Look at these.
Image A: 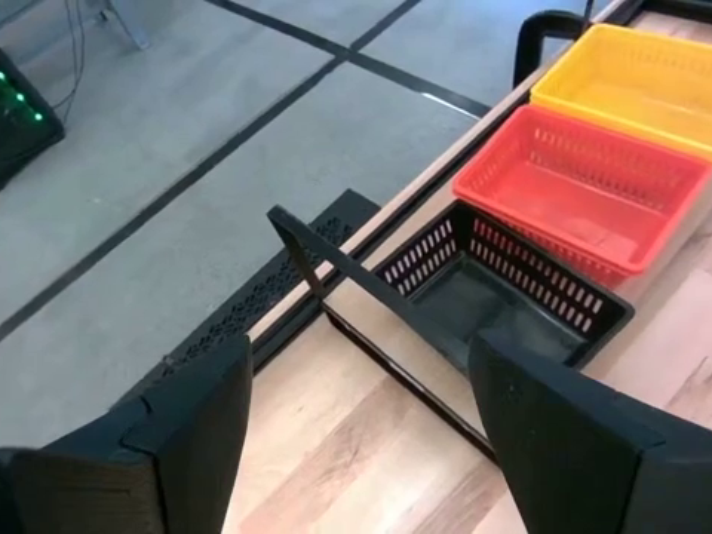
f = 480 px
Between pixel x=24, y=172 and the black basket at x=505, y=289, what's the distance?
2.54m.

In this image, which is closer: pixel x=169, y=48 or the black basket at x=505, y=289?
The black basket at x=505, y=289.

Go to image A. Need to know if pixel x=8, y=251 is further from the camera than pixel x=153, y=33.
No.

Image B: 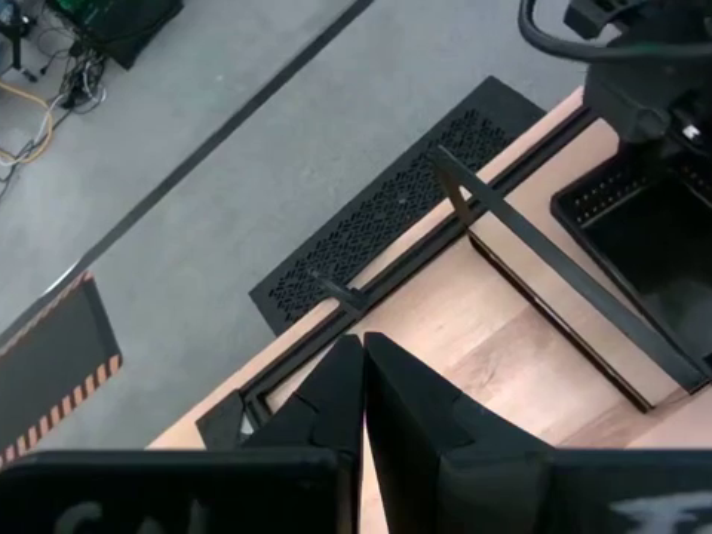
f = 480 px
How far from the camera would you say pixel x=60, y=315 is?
1.94m.

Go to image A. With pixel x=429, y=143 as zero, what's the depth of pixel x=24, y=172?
0.40m.

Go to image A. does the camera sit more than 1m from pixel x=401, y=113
Yes.

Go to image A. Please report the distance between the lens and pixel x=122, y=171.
2.06m.

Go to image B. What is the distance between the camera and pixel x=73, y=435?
1.68m.

